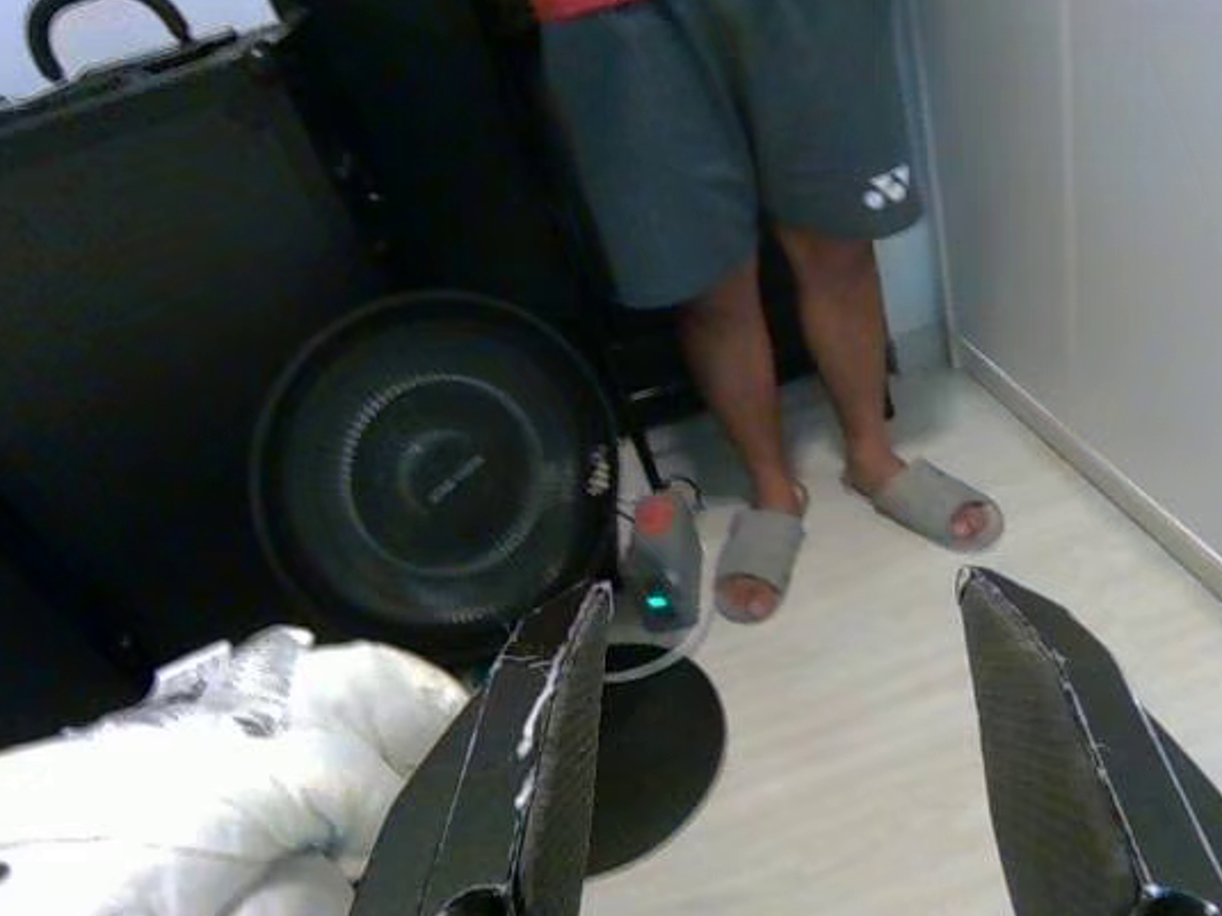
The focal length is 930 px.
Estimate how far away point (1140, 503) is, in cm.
116.8
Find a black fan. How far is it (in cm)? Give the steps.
Position in the image: (437, 458)
Opposite edges: (291, 584), (581, 359)
Span in the image = √((581 − 291)² + (584 − 359)²) = 367 px
True span ≈ 33.1 cm
Distance from the camera = focal length × true span ÷ span in the image = 930 × 33.1 ÷ 367 = 83.9 cm
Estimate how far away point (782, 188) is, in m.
1.026
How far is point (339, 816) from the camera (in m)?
0.607
